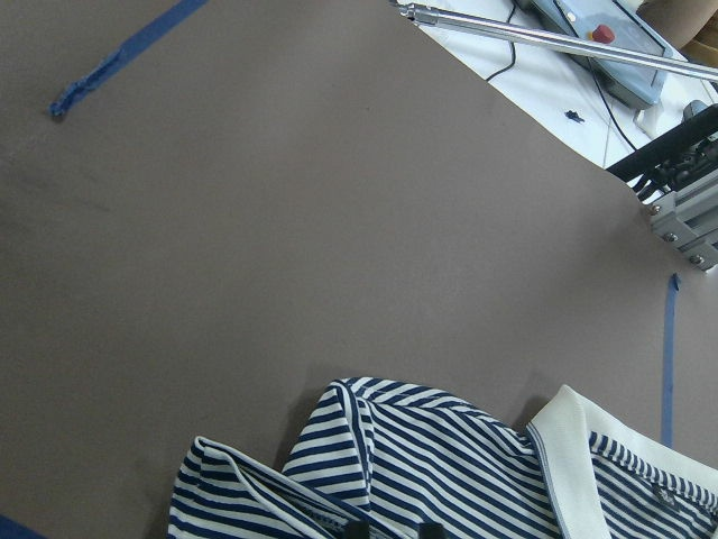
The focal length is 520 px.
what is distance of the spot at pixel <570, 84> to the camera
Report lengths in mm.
717 mm
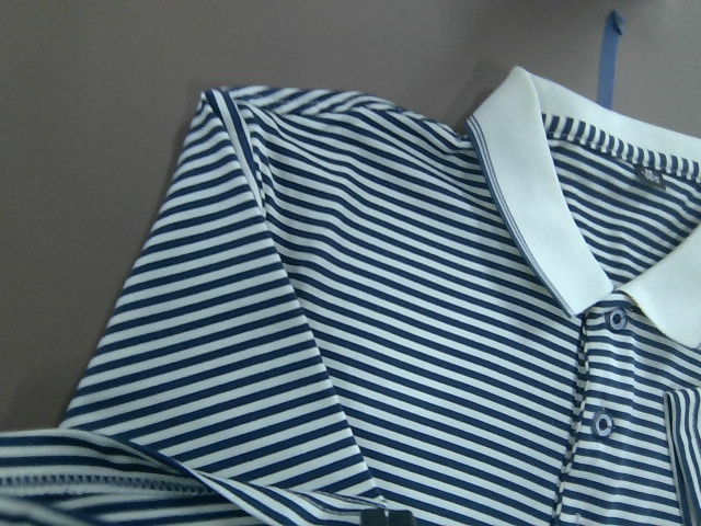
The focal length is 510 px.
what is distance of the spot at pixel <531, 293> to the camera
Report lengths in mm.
235 mm
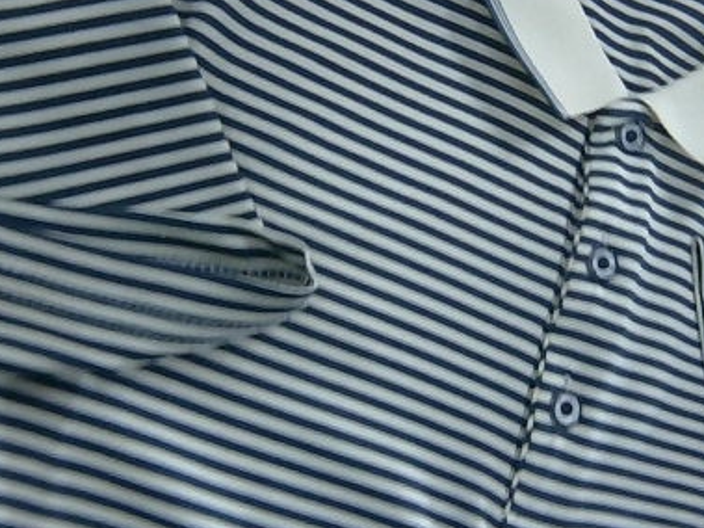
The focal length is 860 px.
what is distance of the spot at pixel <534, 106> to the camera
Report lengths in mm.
290 mm
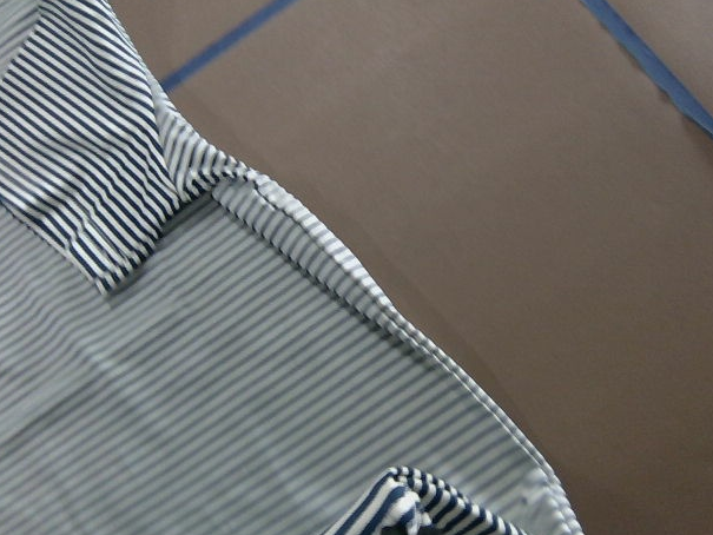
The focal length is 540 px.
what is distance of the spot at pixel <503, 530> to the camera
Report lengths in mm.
214 mm
